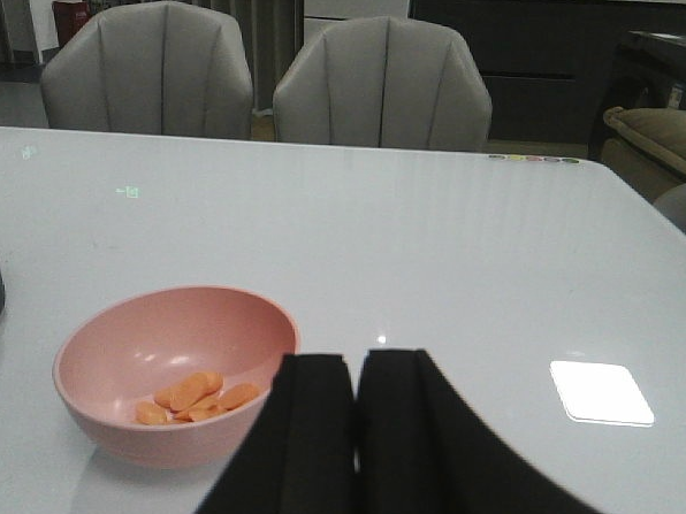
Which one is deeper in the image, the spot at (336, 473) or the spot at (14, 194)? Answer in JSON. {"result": "spot at (14, 194)"}
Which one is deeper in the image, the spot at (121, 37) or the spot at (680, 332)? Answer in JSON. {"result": "spot at (121, 37)"}
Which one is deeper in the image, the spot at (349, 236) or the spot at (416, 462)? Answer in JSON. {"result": "spot at (349, 236)"}
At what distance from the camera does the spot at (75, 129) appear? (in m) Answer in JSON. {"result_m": 1.310}
